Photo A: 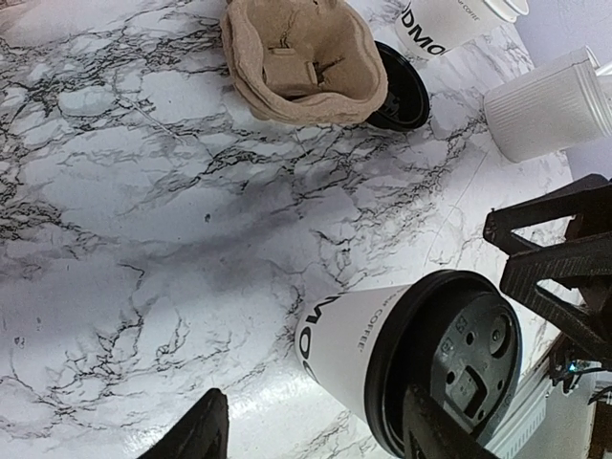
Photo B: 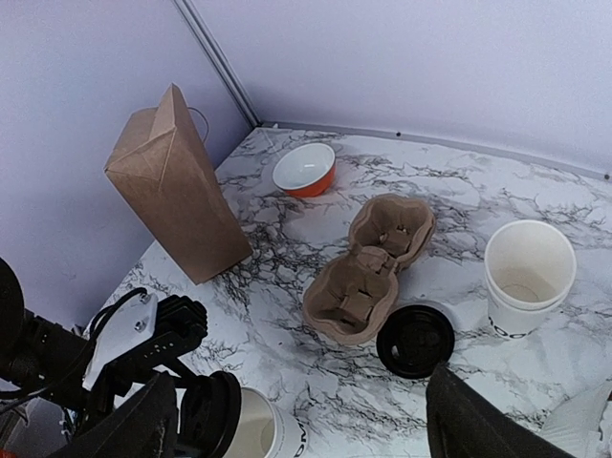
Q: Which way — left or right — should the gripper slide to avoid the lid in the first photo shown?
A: left
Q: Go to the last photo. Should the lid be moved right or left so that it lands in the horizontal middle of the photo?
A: right
